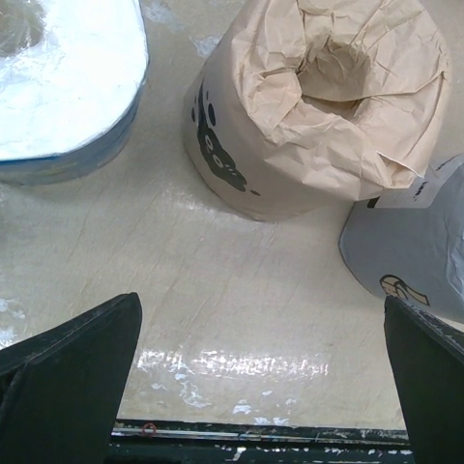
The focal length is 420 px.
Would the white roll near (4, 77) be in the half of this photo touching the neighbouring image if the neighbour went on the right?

No.

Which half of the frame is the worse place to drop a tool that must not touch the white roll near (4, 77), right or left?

Left.

